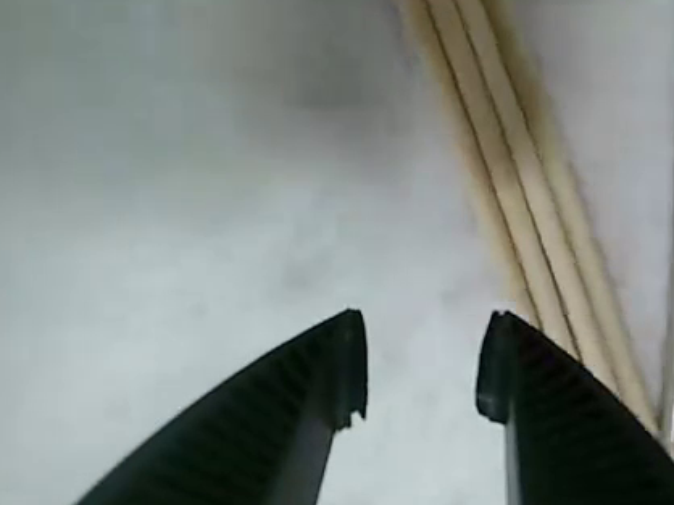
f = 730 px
how far away is the chopsticks located at 461,97 from the camera in this shot
In inches, please. Number only.
6.3
distance camera the spot at pixel 663,45
In inches, please. Number only.
6.3
Looking at this photo, what's the depth of the spot at pixel 249,110 (inches)? Number only.
6.2
How far away does the spot at pixel 592,39 sit from the point where this was shot (inches)? Number only.
6.3
Tell me how far into the scene the spot at pixel 76,467 sits, measured from the camera. In inches, please. Number only.
6.9
Range to the spot at pixel 453,381 (inches)? Number only.
7.2
Please tell me the depth of the spot at pixel 429,354 as seen from the camera. In inches, please. Number only.
6.9
